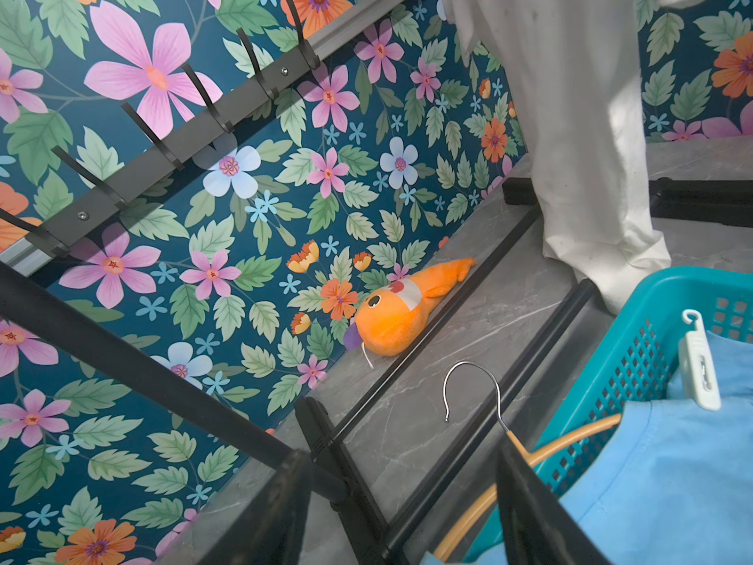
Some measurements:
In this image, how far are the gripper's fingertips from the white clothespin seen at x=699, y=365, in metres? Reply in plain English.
Measured from the fingertips, the white clothespin seen at x=699, y=365 is 0.263 m away.
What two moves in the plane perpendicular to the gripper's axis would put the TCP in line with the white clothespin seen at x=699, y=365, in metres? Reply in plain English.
To center the white clothespin seen at x=699, y=365 on the tool axis, the gripper moves 0.221 m to the right and 0.070 m down.
